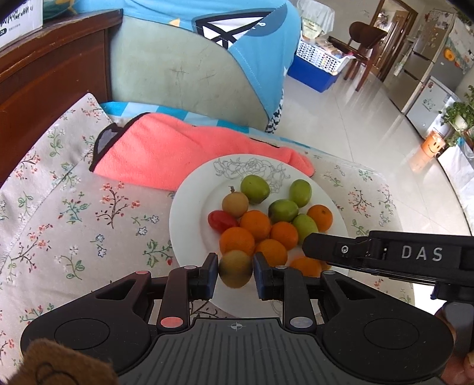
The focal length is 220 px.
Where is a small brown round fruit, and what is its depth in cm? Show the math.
Pixel: (236, 269)
Endpoints: (235, 250), (235, 288)
Apparent size = 288 - 250 = 38 px
Actual size ≈ 2.5 cm
Depth = focal length * actual size / apparent size = 220 * 2.5 / 38 = 14.5 cm
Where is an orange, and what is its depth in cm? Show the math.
Pixel: (254, 221)
Endpoints: (244, 213), (268, 234)
Apparent size = sqrt((268 - 244)^2 + (234 - 213)^2) = 32 px
Actual size ≈ 3.1 cm
Depth = focal length * actual size / apparent size = 220 * 3.1 / 32 = 21.3 cm
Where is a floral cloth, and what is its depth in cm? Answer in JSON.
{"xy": [76, 230], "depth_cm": 18.6}
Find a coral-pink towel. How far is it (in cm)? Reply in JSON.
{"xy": [157, 150], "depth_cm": 24.4}
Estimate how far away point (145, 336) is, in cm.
5.1
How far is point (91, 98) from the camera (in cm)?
26.8
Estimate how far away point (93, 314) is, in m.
0.06
